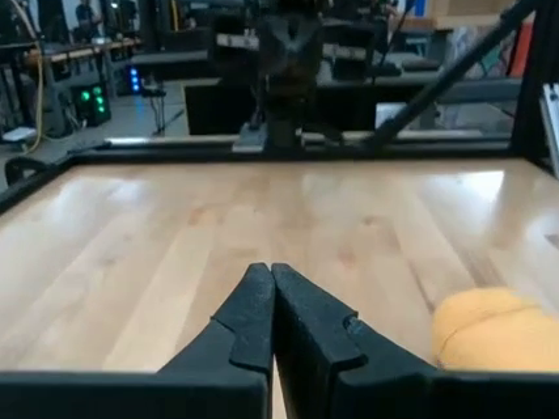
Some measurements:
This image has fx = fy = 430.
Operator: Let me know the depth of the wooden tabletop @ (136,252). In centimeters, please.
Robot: 44.0 cm.
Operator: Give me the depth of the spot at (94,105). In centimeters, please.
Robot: 453.4 cm.
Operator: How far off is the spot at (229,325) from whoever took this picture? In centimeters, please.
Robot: 7.2 cm.
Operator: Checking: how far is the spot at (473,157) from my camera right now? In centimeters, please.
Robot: 68.7 cm.
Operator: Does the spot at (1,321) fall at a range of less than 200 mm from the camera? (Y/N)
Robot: N.
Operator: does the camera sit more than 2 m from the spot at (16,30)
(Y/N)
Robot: Y.
